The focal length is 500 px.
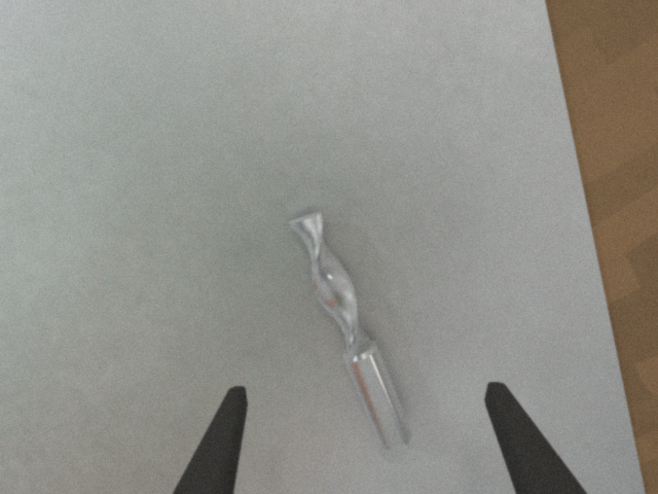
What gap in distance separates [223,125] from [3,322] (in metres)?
0.10

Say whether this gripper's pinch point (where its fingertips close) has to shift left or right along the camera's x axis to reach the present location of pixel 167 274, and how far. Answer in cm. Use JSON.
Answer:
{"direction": "left", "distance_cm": 6.5}

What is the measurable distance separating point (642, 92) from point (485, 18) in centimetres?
5.5

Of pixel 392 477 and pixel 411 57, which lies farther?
pixel 392 477

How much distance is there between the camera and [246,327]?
0.578ft

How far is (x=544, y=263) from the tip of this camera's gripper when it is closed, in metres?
0.08

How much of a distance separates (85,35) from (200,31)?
0.03 meters

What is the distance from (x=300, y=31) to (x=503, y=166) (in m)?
0.07

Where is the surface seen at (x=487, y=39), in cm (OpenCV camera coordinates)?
(4.7, -6.1, 14.9)

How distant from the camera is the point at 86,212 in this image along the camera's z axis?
0.16 m

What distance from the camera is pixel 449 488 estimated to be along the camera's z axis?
0.20 metres

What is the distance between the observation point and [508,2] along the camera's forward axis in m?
0.15

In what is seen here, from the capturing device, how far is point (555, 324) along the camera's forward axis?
0.18 metres

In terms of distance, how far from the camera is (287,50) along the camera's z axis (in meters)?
0.15

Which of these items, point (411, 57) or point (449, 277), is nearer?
point (411, 57)

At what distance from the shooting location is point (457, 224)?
16.6cm

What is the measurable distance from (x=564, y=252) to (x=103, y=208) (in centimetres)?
15.3

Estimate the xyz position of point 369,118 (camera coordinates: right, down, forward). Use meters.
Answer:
(0.013, -0.040, 0.156)

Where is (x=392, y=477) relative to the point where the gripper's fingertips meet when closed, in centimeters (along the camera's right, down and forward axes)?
(1.4, 4.8, 5.5)

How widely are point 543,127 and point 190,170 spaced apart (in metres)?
0.11

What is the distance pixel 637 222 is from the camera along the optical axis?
0.17 meters

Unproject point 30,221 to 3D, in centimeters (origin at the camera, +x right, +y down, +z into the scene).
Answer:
(-9.8, -0.8, 16.5)

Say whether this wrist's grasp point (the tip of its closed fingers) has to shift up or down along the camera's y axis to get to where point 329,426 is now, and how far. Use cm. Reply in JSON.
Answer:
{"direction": "down", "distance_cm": 2.6}

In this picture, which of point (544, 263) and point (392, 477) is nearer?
point (544, 263)

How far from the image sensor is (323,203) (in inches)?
6.43
